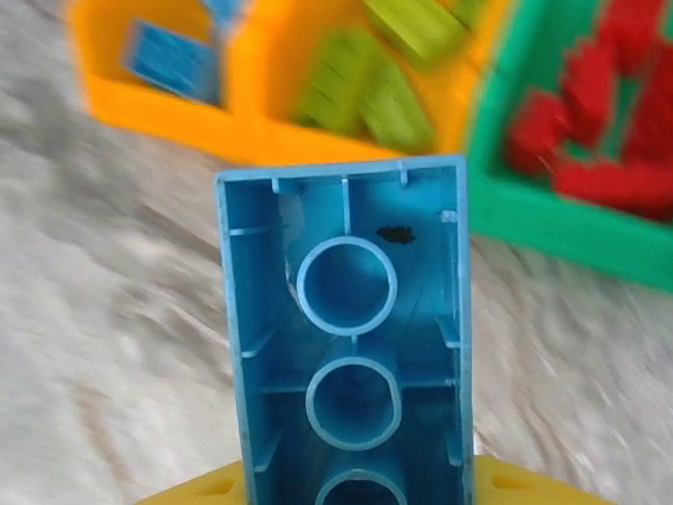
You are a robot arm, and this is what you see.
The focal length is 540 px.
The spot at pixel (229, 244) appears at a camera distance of 7.2 centimetres.
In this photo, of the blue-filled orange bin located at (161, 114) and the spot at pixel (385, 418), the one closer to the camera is the spot at pixel (385, 418).
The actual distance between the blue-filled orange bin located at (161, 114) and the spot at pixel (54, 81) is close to 14.7 centimetres.
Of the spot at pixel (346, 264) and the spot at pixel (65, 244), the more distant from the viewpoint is the spot at pixel (65, 244).
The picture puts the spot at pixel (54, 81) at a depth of 41.9 centimetres.
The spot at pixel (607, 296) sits 27.2 centimetres from the camera.
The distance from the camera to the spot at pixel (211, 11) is 38.3 centimetres.
